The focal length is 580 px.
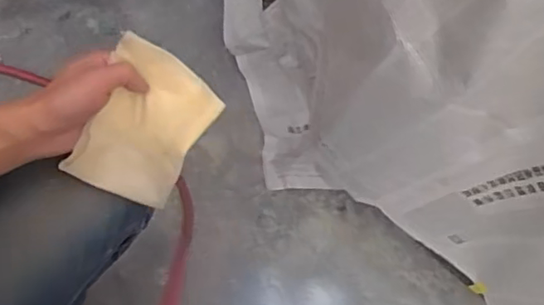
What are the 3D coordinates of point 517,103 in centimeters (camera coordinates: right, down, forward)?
(21.5, -4.3, 50.6)

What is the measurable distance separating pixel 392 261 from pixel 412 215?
0.198 meters

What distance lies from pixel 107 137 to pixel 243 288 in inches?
17.74

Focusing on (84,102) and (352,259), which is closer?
(84,102)

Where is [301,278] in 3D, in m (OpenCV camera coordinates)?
(0.046, 0.196, 0.902)

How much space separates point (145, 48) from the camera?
0.510m

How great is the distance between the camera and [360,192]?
0.757m

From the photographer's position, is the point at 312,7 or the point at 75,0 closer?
the point at 312,7

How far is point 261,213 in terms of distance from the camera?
3.079ft

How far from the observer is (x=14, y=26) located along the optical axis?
1.044 m

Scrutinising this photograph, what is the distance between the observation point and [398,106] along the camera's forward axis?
571mm

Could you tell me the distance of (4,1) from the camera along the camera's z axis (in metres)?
1.062

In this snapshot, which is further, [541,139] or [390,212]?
[390,212]

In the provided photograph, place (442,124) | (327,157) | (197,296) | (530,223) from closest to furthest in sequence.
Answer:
(442,124) < (530,223) < (327,157) < (197,296)

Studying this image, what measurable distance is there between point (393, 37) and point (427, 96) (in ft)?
0.207

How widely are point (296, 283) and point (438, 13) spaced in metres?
0.527

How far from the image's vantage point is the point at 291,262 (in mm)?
910

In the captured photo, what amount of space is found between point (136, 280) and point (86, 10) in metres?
0.499

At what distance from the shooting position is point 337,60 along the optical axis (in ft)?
2.319

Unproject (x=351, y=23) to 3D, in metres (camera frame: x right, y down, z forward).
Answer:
(0.089, -0.145, 0.649)

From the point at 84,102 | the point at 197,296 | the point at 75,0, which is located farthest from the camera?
the point at 75,0

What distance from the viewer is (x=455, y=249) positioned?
75.3cm

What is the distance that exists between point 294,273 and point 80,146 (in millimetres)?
481
